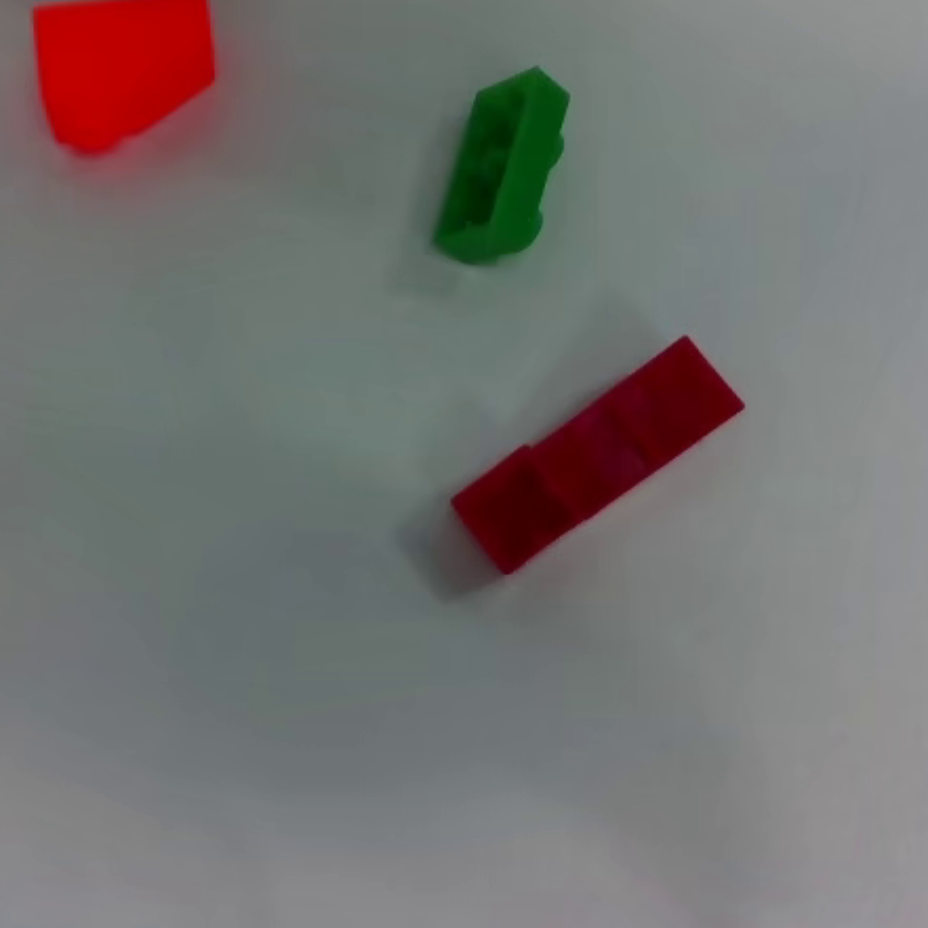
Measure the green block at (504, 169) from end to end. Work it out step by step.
Physical size ≈ 3.5 cm
Edges: (477, 264), (535, 68)
Apparent size = √((535 - 477)² + (264 - 68)²) = 204 px
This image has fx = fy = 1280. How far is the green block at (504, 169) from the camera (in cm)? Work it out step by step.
Distance from the camera = focal length × physical size / apparent size = 1280 × 3.5 / 204 = 22.0 cm
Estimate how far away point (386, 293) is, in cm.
22.6
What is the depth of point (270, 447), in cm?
21.9
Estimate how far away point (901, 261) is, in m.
0.228
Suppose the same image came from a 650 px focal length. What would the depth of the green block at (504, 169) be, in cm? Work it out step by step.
Distance from the camera = focal length × physical size / apparent size = 650 × 3.5 / 204 = 11.2 cm
